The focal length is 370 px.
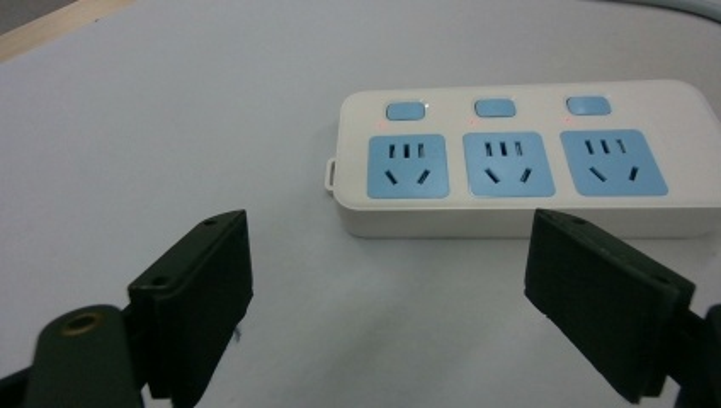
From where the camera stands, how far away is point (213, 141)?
218 millimetres

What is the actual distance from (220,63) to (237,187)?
11.1 centimetres

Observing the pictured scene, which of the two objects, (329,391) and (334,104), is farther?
(334,104)

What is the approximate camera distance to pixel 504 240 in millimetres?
169

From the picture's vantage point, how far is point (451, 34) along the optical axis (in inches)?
9.83

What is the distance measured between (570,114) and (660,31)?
0.446 ft

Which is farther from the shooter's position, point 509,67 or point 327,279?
point 509,67

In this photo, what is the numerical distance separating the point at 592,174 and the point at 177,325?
0.157 meters

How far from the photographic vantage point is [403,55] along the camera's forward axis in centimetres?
24.3

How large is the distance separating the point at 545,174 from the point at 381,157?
68 millimetres

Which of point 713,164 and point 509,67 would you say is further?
point 509,67

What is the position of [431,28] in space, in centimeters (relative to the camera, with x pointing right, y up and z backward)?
(5.0, 12.2, -25.5)

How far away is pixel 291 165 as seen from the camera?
0.203 meters

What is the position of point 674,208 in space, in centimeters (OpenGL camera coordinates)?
(12.1, -0.2, -14.0)

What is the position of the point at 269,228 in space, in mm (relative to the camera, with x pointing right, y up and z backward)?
(-45, -13, -184)

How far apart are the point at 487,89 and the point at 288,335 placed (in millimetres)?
148

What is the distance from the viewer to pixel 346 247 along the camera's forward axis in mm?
175

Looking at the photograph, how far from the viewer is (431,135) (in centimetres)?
16.7

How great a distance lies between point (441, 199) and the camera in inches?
5.91

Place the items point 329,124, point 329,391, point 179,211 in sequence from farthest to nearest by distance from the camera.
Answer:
point 329,124 > point 179,211 > point 329,391

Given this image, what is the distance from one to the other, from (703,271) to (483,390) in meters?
0.107

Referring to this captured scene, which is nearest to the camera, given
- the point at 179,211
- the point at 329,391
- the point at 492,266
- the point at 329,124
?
the point at 329,391

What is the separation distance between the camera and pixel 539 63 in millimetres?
228
